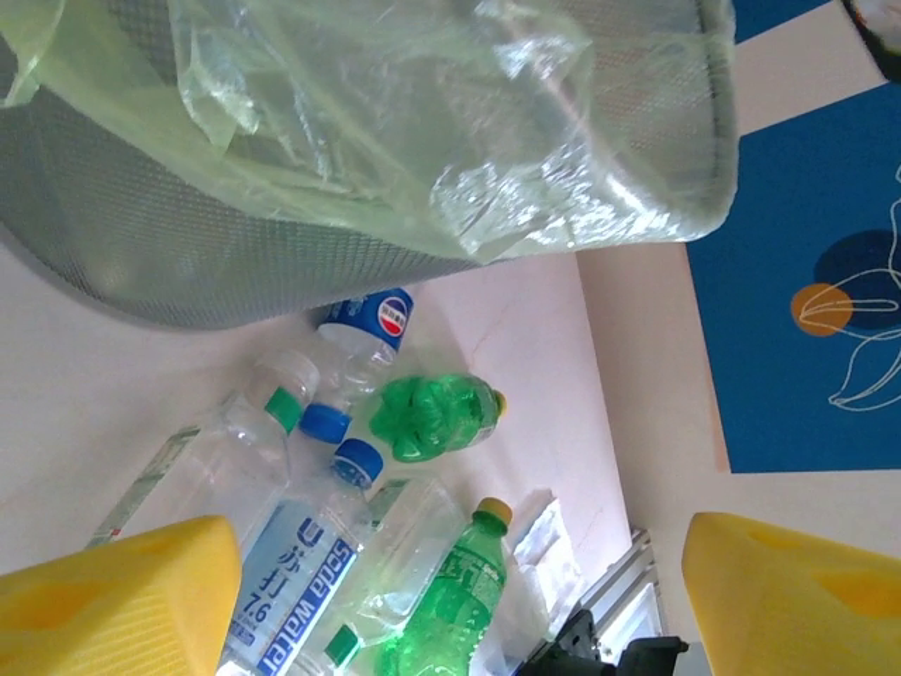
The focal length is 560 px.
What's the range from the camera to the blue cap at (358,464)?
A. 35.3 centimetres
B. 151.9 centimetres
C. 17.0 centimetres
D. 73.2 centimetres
A. 35.3 centimetres

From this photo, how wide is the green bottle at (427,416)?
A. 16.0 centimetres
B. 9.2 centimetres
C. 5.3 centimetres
C. 5.3 centimetres

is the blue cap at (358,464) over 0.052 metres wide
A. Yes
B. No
B. No

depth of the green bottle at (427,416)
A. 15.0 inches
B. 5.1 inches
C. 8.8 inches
A. 15.0 inches

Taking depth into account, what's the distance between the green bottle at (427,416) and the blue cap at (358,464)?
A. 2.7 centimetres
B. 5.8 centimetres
B. 5.8 centimetres

